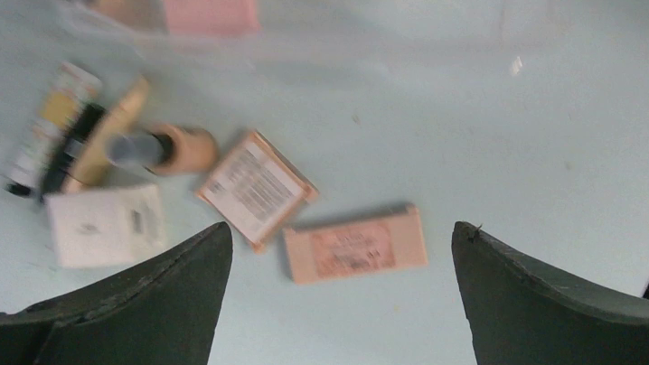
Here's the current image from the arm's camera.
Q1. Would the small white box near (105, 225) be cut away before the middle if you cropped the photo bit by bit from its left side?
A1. yes

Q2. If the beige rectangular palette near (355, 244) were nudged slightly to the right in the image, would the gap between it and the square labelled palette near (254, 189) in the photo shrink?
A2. no

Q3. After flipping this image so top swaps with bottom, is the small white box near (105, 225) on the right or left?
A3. left

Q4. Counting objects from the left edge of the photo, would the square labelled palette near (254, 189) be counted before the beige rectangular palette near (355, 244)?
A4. yes

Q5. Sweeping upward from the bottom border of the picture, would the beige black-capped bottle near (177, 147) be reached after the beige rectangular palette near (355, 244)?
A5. yes

